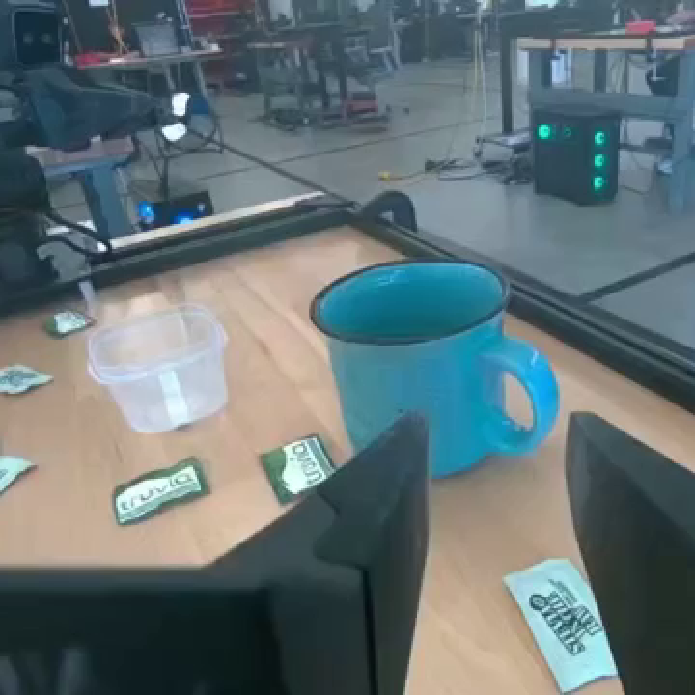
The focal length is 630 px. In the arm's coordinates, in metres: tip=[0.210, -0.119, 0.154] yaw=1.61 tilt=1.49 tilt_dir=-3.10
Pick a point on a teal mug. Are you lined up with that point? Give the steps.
Teal mug: pixel (410, 367)
Going straight down, the gripper lands: below the picture
Error right in the picture: about -0.032 m
Error up in the picture: about 0.195 m
Picture right, in the arm's axes = (cos(yaw), sin(yaw)) = (cos(1.61), sin(1.61)) = (-0.039, 0.999)
Picture up, in the arm's axes = (-sin(yaw), cos(yaw)) = (-0.999, -0.039)
Move = error right * picture right + error up * picture up = -0.032 * (-0.039, 0.999) + 0.195 * (-0.999, -0.039) = (-0.194, -0.040) m
New position = tip + move = (0.210, -0.119) + (-0.194, -0.040) = (0.016, -0.159) m
Length of the move = sqrt((-0.194)^2 + (-0.040)^2) = 0.198 m
Lined up (within 0.02 m)? 0.198 >= 0.02, so no
